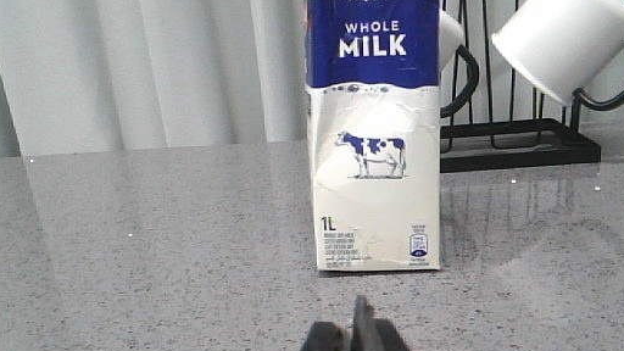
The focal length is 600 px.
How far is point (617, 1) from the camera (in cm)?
46.4
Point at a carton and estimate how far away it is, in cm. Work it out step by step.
Position in the image: (373, 7)
Edge pixels: (307, 114), (438, 114)
Size in the image = 438 - 307 = 131 px
Physical size: about 7.0 cm
Depth = focal length * physical size / size in the image = 600 * 7.0 / 131 = 32.1 cm
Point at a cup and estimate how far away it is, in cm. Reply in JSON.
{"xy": [573, 24], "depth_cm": 47.9}
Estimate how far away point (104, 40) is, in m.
0.682
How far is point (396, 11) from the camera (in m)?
0.306
